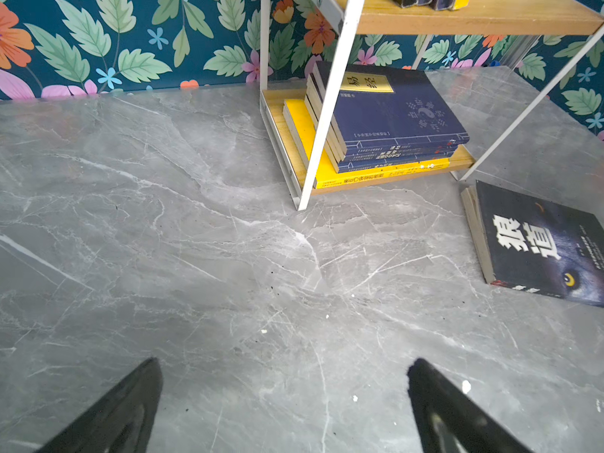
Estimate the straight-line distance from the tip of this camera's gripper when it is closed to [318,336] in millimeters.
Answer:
176

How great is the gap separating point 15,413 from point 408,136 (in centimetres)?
45.6

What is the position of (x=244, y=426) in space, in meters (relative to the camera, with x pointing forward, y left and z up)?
(0.212, 0.050, -0.160)

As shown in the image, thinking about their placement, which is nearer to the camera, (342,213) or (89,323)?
(89,323)

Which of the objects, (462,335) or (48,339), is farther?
(462,335)

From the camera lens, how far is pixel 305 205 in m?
0.325

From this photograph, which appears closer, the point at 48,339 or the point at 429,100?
the point at 48,339

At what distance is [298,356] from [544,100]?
33.09 inches

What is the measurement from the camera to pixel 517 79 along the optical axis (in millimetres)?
702

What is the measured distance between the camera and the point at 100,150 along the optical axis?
13.15 inches

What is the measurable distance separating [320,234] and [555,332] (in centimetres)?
30.2

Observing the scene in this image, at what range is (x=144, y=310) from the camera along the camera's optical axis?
24.3 cm

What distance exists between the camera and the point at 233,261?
0.286m

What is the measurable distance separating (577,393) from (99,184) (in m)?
0.590

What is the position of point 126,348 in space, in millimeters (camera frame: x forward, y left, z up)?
(224, 162, -105)

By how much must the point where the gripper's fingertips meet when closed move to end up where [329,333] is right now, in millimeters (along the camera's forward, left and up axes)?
(170, -33, -53)

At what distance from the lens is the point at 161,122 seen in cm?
38.2

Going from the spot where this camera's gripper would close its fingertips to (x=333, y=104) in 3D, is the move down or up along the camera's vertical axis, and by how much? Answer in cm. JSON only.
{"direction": "up", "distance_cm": 14.7}

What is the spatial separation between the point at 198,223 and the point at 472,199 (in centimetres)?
39.3

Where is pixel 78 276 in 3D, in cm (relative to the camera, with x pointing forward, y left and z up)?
(24.7, 22.9, -4.8)

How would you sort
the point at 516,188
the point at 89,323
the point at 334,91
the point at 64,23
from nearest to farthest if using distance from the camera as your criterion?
the point at 334,91, the point at 89,323, the point at 64,23, the point at 516,188

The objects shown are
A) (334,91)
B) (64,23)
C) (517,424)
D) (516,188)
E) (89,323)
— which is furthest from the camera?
(516,188)

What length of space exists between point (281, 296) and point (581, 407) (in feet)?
1.087

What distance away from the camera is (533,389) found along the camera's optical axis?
0.910ft

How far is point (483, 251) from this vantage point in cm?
35.0

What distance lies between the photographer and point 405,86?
1.215 feet

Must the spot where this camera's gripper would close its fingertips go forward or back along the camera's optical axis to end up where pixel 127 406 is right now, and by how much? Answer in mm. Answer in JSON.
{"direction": "back", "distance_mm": 24}
